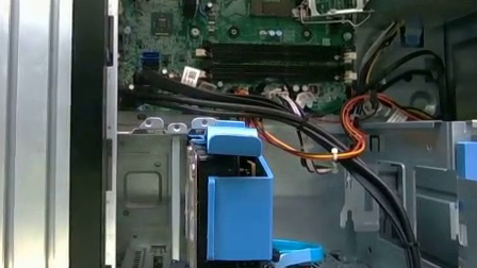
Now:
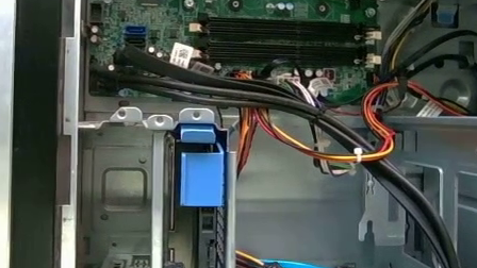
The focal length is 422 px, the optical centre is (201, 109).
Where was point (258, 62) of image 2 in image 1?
[253, 80]
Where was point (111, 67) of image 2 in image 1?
[131, 86]
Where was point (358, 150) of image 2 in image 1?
[334, 150]
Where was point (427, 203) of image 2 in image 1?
[390, 192]
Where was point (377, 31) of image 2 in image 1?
[353, 52]
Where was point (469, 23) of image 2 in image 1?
[432, 43]
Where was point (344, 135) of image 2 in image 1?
[325, 139]
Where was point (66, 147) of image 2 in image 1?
[108, 153]
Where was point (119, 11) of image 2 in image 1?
[137, 39]
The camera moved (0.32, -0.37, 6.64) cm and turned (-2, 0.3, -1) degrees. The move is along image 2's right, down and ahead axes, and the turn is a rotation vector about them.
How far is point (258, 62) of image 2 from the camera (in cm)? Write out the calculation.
Match in image 1: (253, 80)
Lens distortion: small
Corrected for the turn = (253, 80) rotated by (2, -0.3, 1) degrees = (252, 66)
Parallax in x = 252 - 258 = -6 px, too small to triangulate
Depth ≈ 34.5 cm
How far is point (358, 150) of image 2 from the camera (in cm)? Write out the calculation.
Match in image 1: (334, 150)
Lens distortion: small
Corrected for the turn = (334, 150) rotated by (2, -0.3, 1) degrees = (331, 137)
Parallax in x = 331 - 358 = -27 px
Pixels from centre = 331 - 201 = 130 px
Depth = (focal length * move right - pixels from centre * move ahead) / parallax = (422 * 0.32 - 130 * 6.64) / (-27) = (135.04 - 863.2) / (-27) = -728.16 / (-27) = 27.0 cm
